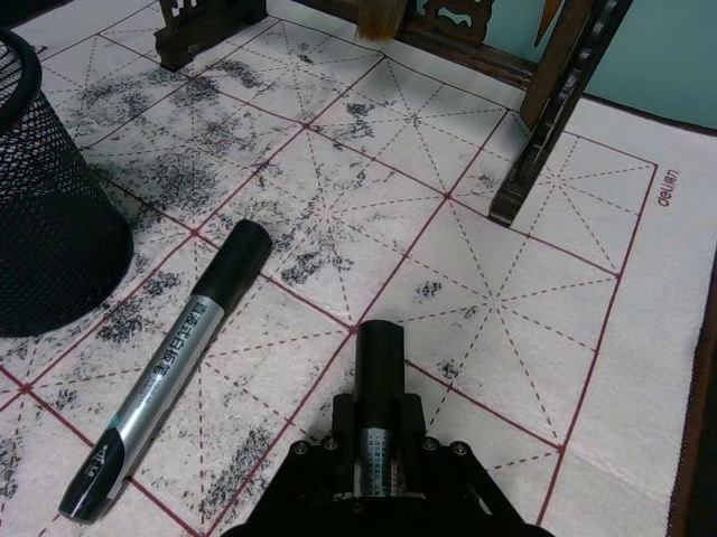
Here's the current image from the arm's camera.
Find the depth of the spot at pixel (522, 77). (in m)
=> 0.227 m.
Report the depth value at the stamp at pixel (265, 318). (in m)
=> No stamp visible.
Which one is deeper in the image, the spot at pixel (696, 203) or the spot at pixel (486, 446)?
=> The spot at pixel (696, 203).
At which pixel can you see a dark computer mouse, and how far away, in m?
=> Not visible.
Give the pixel coordinates of a marker.
=> (380, 375)
